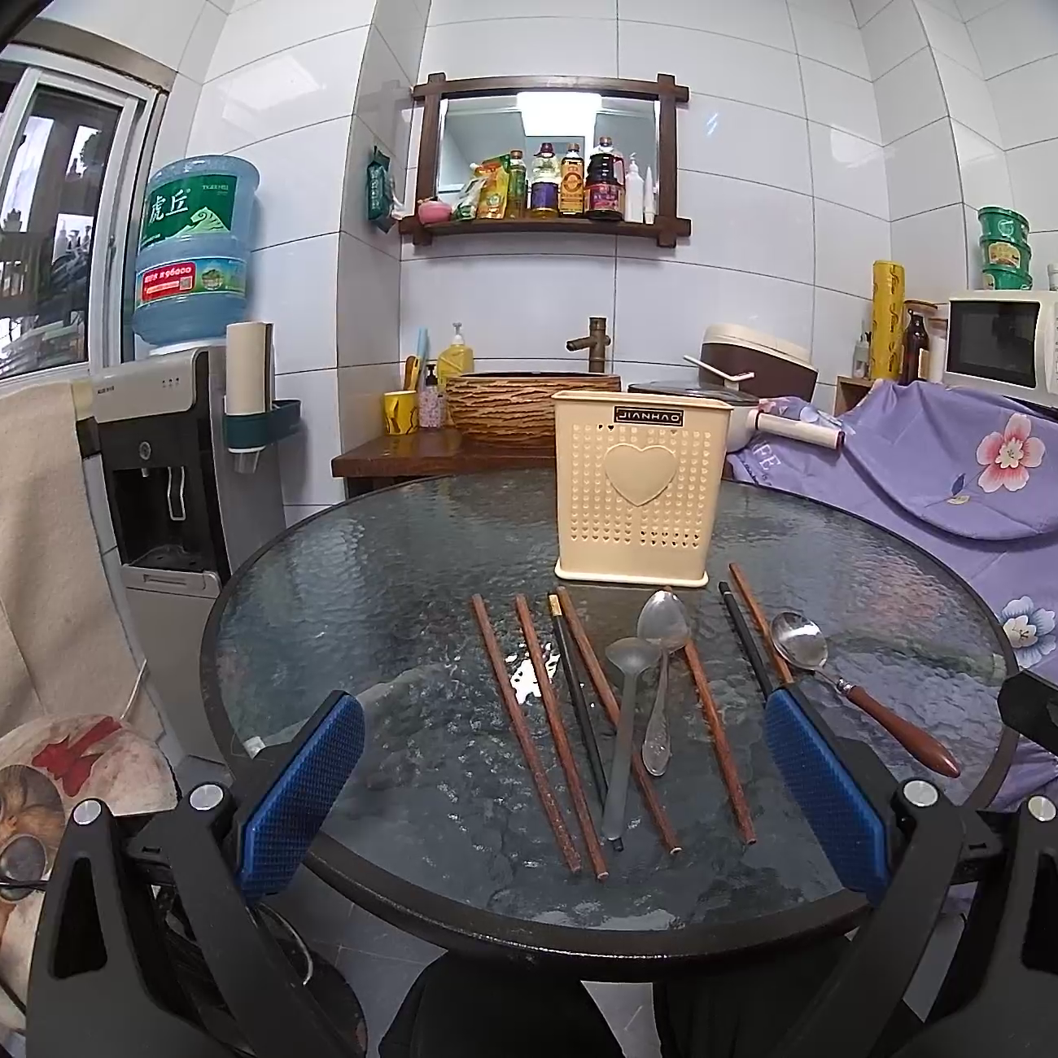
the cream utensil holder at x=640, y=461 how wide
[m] 0.130
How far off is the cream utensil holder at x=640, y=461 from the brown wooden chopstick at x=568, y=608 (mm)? 127
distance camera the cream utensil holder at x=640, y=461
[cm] 38.5
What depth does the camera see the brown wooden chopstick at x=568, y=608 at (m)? 0.371
